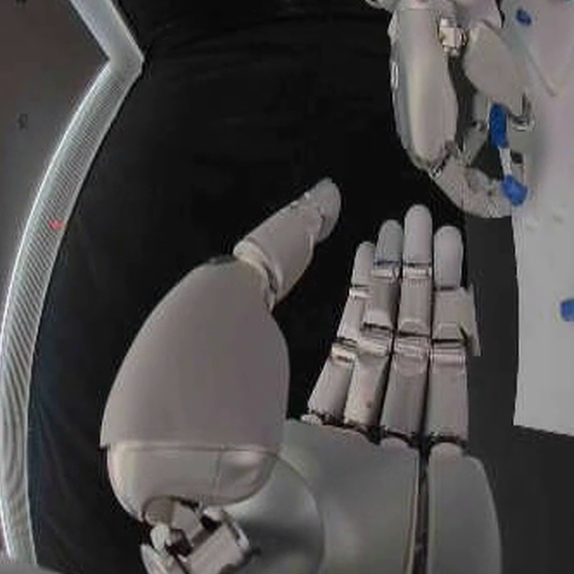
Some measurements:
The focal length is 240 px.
The range from the camera to the spot at pixel x=210, y=208 is 0.684 m.
Looking through the camera, the spot at pixel x=286, y=135 is about 0.717 m away.
Relative to the camera, the spot at pixel x=274, y=80 sits at a depth of 0.821 m.
